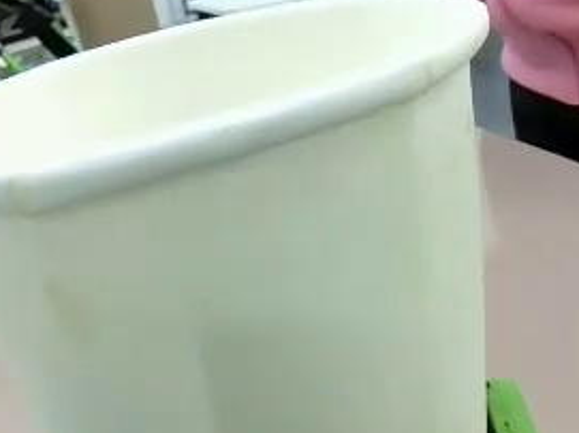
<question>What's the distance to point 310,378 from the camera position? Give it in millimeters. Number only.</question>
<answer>78</answer>
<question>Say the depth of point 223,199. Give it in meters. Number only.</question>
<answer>0.067</answer>
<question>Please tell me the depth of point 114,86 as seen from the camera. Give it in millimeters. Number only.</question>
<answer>128</answer>
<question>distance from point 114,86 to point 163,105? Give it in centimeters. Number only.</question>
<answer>0.9</answer>
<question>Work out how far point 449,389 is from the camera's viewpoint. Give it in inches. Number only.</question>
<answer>3.6</answer>
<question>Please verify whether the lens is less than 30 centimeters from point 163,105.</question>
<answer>Yes.</answer>
